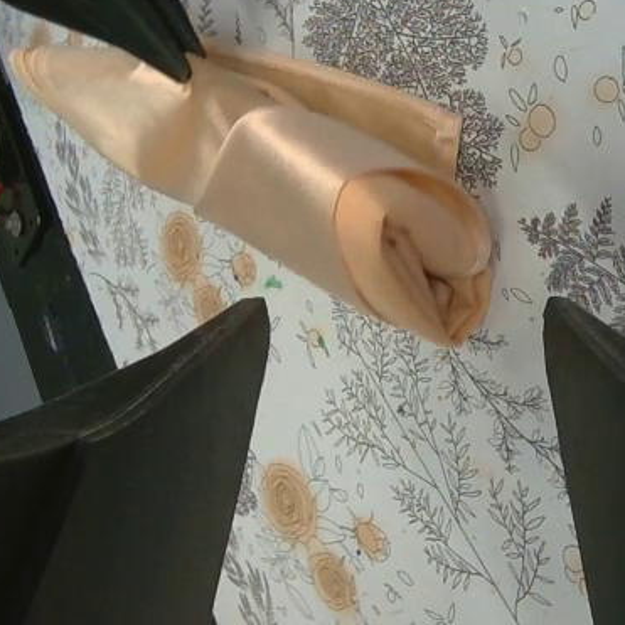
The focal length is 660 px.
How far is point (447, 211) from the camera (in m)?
0.211
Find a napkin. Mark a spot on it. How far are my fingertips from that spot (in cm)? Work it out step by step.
Where the fingertips would meet: at (403, 313), depth ≈ 14.9 cm
Napkin: at (325, 165), depth ≈ 21.2 cm
Forward = object depth − fingertip depth = 21.2 − 14.9 = 6.3 cm
Right of the fingertips ≈ -2.5 cm
Down from the fingertips ≈ -3.9 cm
Distance = √(forward² + right² + down²) = √(6.3² + (-2.5)² + (-3.9)²) = 7.8 cm
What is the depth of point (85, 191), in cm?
43.4
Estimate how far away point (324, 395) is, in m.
0.300
